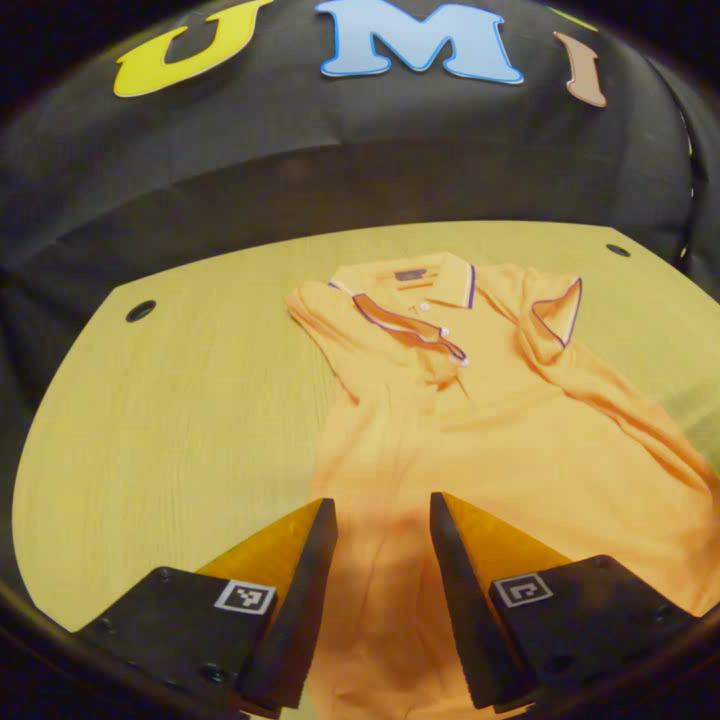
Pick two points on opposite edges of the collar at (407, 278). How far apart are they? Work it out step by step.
Actual size ≈ 18.5 cm
Endpoints: (333, 276), (475, 280)
Size in the image = √((475 - 333)² + (280 - 276)²) = 142 px
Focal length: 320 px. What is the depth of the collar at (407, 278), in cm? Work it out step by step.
Depth = focal length × actual size / size in the image = 320 × 18.5 / 142 = 41.7 cm
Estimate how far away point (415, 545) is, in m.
0.161
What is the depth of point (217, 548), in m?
0.164
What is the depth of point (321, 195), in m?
0.498
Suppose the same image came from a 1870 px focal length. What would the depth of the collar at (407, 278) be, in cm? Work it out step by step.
Depth = focal length × actual size / size in the image = 1870 × 18.5 / 142 = 243.6 cm
